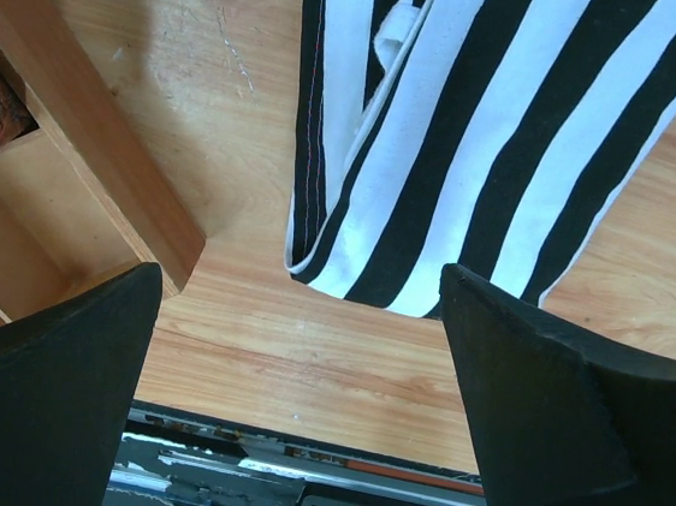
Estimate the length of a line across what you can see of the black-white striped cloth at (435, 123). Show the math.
True size ≈ 15.7 cm
Opposite edges: (296, 123), (669, 123)
Size in pixels = 669 - 296 = 373 px
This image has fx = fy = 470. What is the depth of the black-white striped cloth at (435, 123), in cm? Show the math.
Distance from the camera = focal length × true size / size in pixels = 470 × 15.7 / 373 = 19.8 cm
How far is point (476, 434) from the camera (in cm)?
11.6
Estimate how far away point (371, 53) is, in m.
0.18
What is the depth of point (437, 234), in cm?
20.1
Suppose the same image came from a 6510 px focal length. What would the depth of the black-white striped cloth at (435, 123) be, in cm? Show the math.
Distance from the camera = focal length × true size / size in pixels = 6510 × 15.7 / 373 = 274.0 cm
